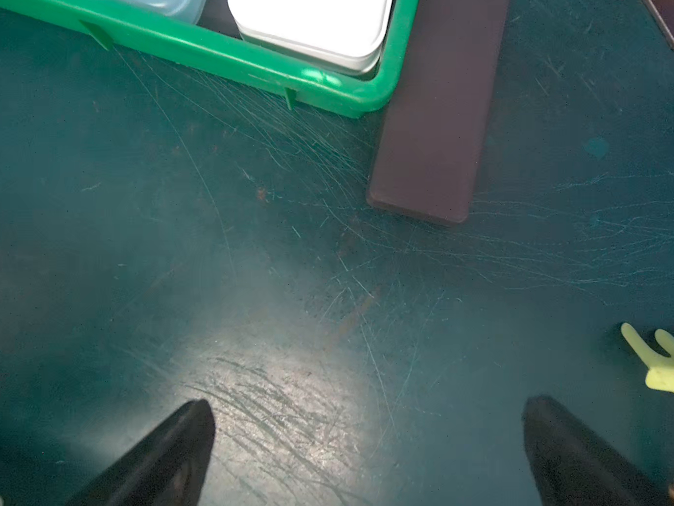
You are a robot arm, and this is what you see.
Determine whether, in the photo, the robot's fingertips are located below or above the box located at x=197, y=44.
below
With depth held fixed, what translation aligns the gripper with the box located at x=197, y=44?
86 mm to the left, 95 mm up
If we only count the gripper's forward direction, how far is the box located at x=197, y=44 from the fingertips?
approximately 130 mm
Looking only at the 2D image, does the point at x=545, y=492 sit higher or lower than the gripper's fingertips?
lower
